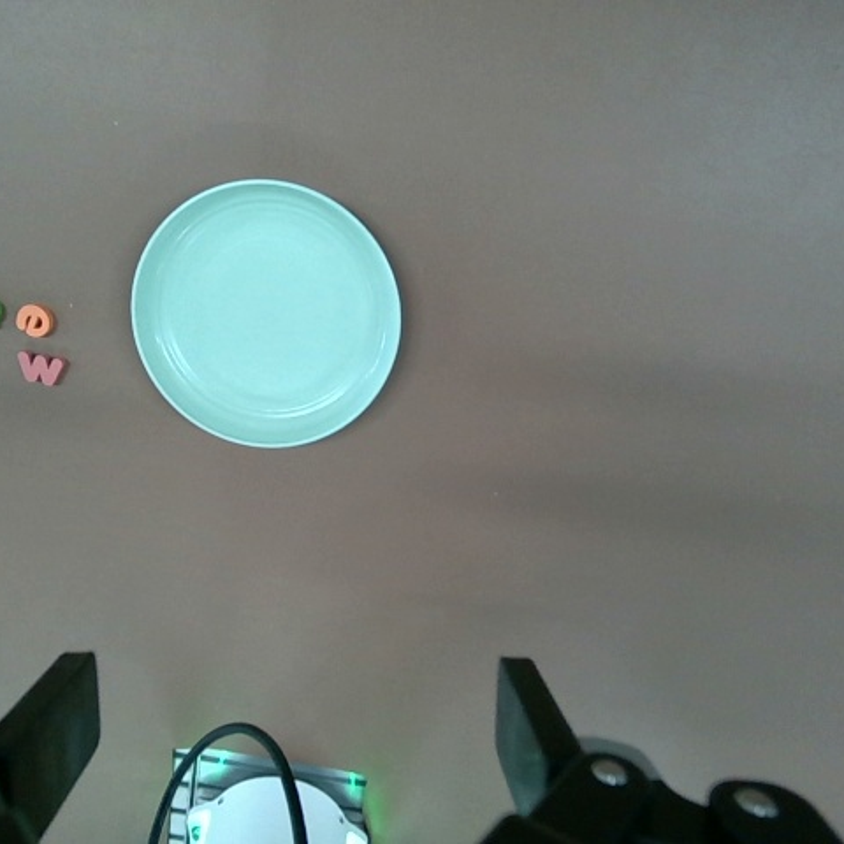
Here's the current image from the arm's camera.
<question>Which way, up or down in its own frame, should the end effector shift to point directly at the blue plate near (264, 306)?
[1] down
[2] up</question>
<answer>[2] up</answer>
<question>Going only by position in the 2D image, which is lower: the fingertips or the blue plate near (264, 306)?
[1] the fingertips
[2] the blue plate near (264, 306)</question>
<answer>[1] the fingertips</answer>
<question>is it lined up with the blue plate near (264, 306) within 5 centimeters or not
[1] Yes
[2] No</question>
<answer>[2] No</answer>
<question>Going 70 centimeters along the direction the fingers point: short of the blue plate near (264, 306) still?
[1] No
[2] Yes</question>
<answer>[1] No</answer>
